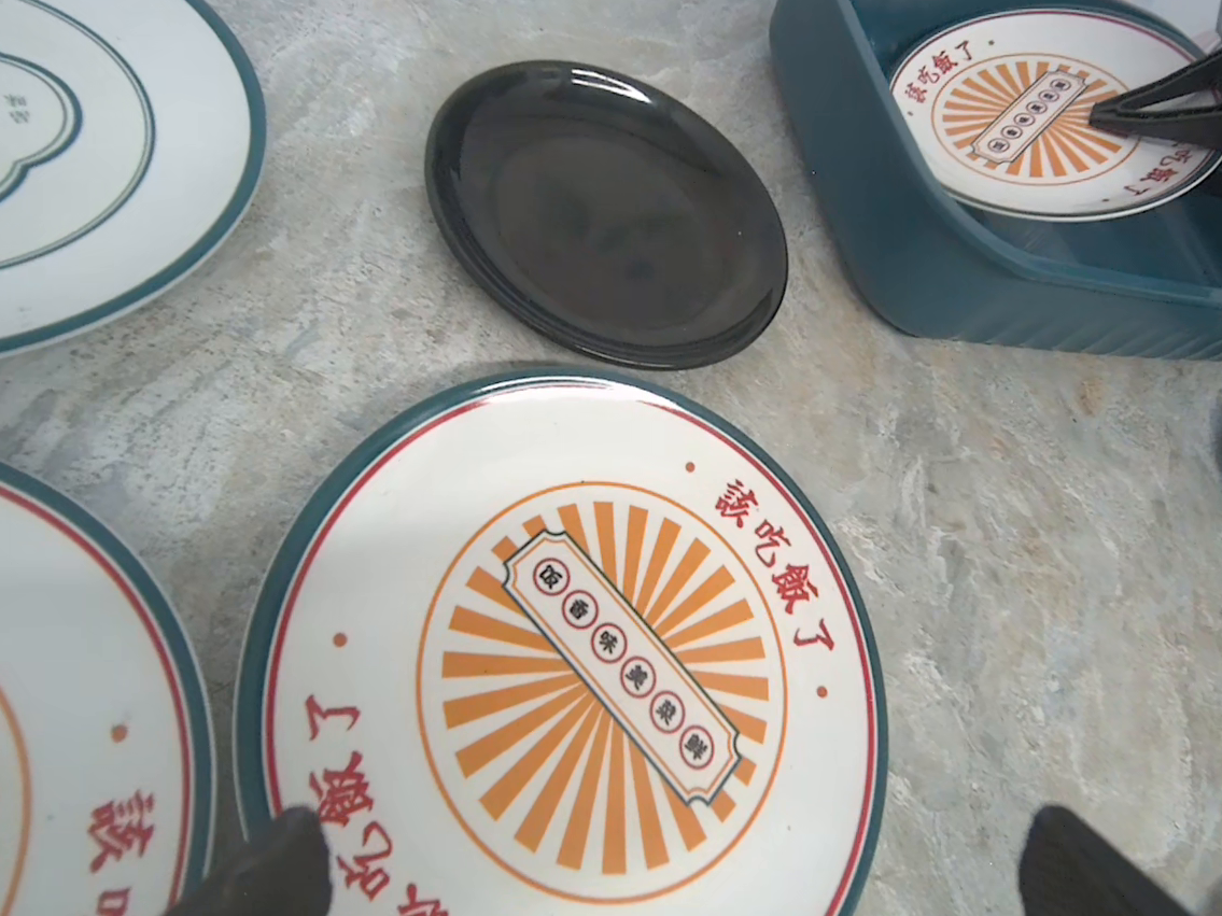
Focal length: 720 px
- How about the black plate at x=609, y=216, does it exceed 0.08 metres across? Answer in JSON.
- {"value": true}
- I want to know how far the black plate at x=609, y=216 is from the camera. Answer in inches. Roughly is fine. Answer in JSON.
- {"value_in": 12}
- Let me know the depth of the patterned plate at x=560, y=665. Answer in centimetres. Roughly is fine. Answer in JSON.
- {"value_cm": 21}
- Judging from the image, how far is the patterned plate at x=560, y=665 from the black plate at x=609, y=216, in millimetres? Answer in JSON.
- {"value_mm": 173}
